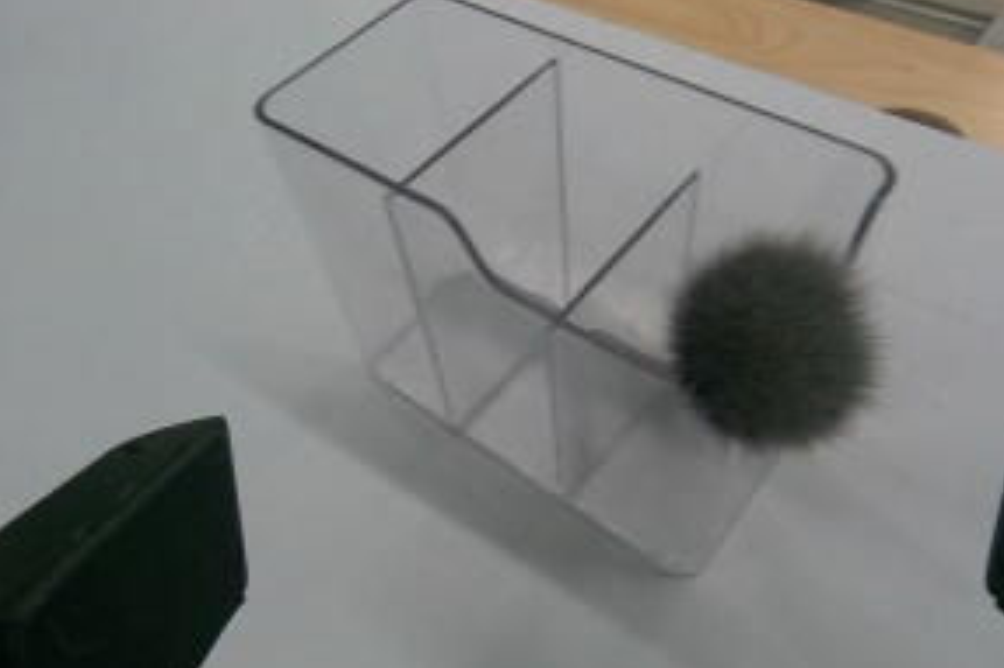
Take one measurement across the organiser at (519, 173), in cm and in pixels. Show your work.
True span ≈ 11.1 cm
Edges: (455, 429), (611, 58)
Span in the image = √((611 - 455)² + (429 - 58)²) = 402 px
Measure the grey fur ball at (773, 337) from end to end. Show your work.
True span ≈ 2.6 cm
Edges: (773, 239), (773, 445)
Span in the image = 445 - 239 = 206 px
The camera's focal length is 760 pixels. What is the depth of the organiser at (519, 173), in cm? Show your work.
Distance = focal length · true span / span in the image = 760 · 11.1 / 402 = 21.0 cm
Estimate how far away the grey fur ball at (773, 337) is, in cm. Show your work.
Distance = focal length · true span / span in the image = 760 · 2.6 / 206 = 9.6 cm
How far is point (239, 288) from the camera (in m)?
0.282
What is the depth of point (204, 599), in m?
0.081
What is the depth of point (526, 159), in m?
0.194
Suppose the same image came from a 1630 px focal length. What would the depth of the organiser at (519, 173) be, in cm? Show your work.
Distance = focal length · true span / span in the image = 1630 · 11.1 / 402 = 45.0 cm
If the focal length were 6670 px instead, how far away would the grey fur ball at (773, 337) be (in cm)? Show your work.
Distance = focal length · true span / span in the image = 6670 · 2.6 / 206 = 84.2 cm
